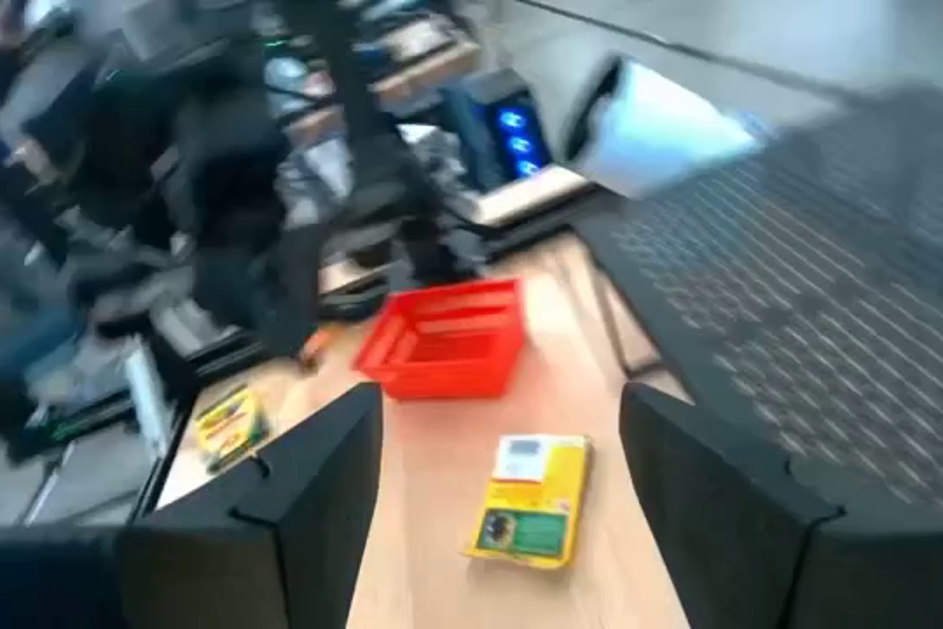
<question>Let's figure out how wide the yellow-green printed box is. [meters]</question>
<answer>I'd put it at 0.070 m.</answer>
